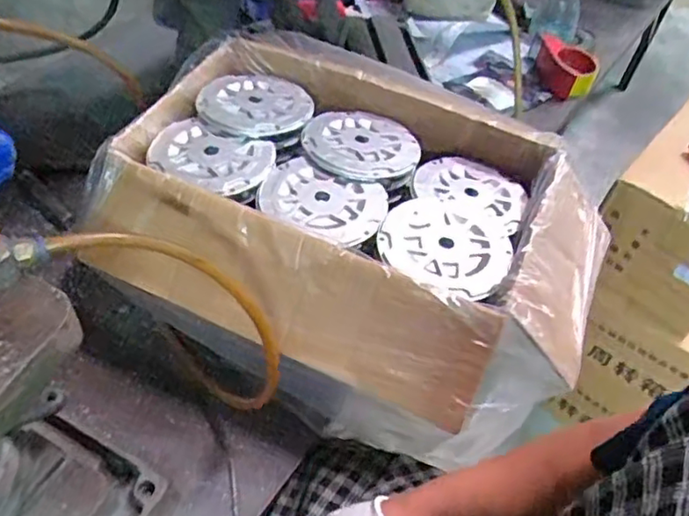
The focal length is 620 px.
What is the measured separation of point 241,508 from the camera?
0.64 metres

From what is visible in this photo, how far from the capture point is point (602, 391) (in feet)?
4.27

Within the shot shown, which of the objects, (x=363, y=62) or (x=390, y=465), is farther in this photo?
(x=363, y=62)

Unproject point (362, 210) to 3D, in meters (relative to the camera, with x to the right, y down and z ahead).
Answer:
(0.019, -0.051, 0.659)

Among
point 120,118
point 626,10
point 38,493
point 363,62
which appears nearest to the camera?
point 38,493

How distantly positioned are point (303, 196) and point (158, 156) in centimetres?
16.6

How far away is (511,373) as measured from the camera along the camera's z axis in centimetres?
57.4

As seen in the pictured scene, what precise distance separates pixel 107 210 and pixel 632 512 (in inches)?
21.40

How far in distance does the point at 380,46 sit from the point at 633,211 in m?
0.52

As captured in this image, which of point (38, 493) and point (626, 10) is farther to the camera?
point (626, 10)

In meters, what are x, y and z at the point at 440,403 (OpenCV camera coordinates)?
(0.090, 0.135, 0.578)

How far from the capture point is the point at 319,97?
0.79m

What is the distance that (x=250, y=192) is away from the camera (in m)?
0.69

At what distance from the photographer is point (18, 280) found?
40.9 centimetres

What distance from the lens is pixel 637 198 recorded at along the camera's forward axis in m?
0.98

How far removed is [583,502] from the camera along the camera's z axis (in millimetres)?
326

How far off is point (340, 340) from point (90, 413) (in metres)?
0.30

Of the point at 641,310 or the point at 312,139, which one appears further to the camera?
the point at 641,310

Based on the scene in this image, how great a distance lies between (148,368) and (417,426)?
0.33 metres

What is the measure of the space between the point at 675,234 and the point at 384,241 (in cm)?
60.4

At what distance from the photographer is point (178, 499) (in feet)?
2.08

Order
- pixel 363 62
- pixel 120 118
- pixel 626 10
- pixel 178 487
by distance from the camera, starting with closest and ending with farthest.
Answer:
1. pixel 178 487
2. pixel 363 62
3. pixel 120 118
4. pixel 626 10

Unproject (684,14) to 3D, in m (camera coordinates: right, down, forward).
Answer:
(1.138, -0.817, 2.080)
